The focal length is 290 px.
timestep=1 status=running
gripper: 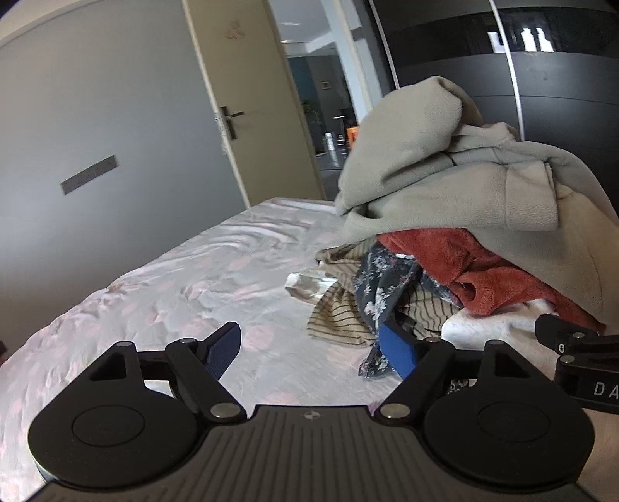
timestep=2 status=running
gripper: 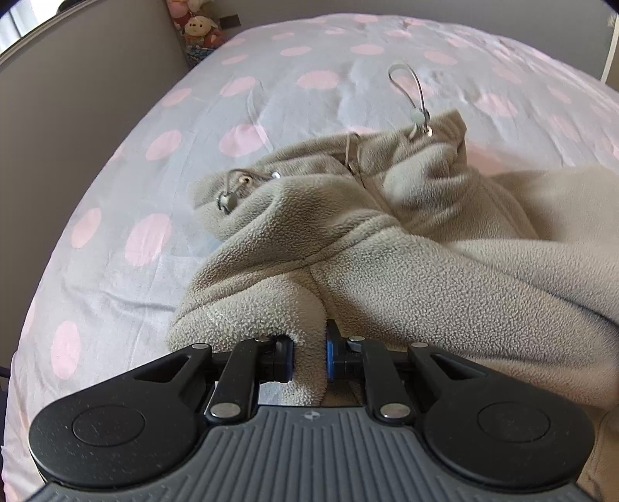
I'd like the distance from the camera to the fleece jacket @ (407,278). 0.129 m
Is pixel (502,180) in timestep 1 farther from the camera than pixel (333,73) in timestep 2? No
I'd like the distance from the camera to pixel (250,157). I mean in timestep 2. 0.331 m
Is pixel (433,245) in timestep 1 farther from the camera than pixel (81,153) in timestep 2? No
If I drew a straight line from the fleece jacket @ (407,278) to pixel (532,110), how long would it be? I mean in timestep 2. 0.482 m
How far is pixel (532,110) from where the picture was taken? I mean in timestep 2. 0.342 m
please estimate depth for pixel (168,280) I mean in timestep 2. 0.262 m
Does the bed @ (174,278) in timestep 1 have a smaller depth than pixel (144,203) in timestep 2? No
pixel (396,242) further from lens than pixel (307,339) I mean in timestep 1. No
